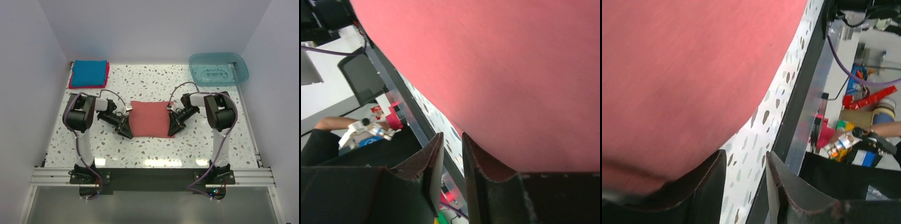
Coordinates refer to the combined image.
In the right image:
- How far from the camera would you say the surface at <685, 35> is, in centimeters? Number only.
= 8
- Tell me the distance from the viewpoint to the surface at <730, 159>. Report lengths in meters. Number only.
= 0.17
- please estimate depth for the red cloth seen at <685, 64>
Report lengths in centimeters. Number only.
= 9
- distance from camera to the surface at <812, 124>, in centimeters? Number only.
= 80
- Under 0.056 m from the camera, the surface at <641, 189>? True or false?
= False
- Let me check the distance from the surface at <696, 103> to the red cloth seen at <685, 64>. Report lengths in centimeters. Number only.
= 2
